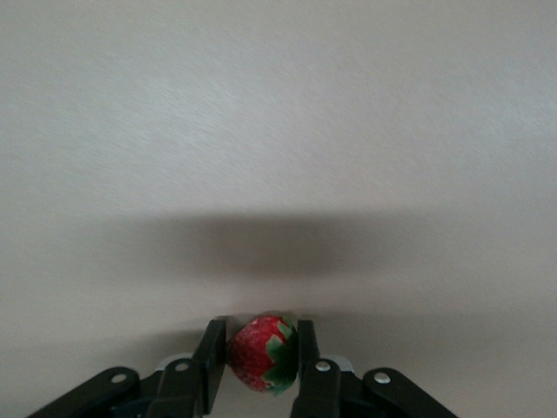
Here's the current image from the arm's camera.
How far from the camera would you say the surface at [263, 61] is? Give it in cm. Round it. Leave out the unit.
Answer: 15
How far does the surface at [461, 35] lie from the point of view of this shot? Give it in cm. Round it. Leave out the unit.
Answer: 16
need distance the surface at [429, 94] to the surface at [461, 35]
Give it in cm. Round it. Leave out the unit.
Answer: 3
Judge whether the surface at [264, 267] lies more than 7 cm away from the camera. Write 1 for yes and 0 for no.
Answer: 1
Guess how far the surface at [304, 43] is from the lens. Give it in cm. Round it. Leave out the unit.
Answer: 15
